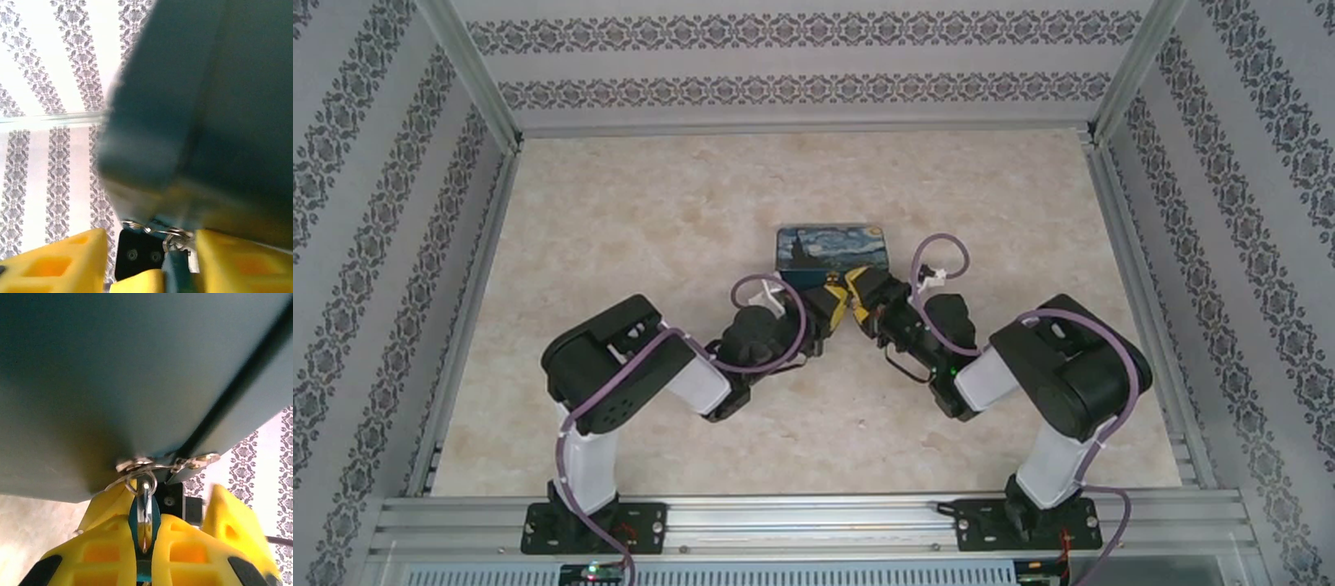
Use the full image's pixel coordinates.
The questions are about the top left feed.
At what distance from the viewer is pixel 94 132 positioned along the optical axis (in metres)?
0.864

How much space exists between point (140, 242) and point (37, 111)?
2.471ft

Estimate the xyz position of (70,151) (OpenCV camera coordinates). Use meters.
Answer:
(-0.259, 0.016, 0.832)

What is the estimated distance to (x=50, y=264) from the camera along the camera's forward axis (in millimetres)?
72

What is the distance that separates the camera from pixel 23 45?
56.8 centimetres

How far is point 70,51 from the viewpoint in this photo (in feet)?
1.964

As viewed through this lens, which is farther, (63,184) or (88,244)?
(63,184)

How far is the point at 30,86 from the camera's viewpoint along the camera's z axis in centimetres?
70.1

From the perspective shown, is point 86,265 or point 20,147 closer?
point 86,265

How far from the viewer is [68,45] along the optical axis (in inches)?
22.75

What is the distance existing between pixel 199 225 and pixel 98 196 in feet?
2.368

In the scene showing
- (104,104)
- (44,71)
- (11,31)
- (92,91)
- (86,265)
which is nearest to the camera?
(86,265)

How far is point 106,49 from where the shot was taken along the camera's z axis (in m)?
0.602

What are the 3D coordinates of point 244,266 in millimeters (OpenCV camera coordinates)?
(28, 35, 69)

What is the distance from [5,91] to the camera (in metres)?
0.710

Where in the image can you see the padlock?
(174,271)

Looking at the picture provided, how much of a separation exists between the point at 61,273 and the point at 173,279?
0.131ft

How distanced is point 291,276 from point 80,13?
56.9cm
